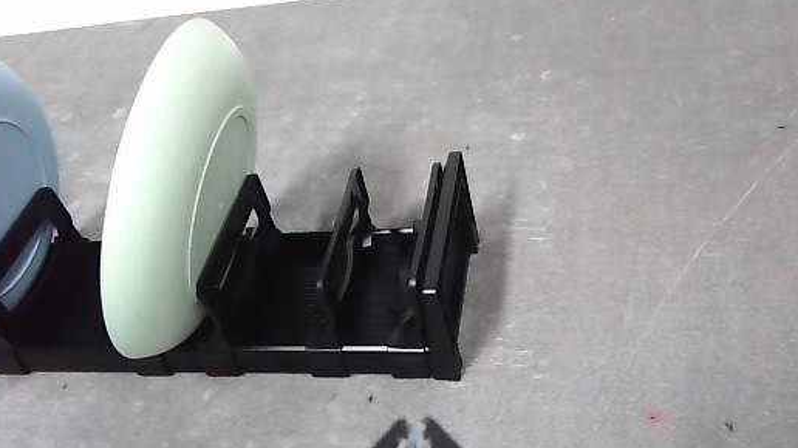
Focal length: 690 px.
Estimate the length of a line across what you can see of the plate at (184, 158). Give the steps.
True size ≈ 18.1 cm
Opposite edges: (121, 352), (226, 34)
Size in the image = √((226 - 121)² + (352 - 34)²) = 335 px
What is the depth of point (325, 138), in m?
0.606
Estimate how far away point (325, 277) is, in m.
0.384
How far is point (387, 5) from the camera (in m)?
0.745
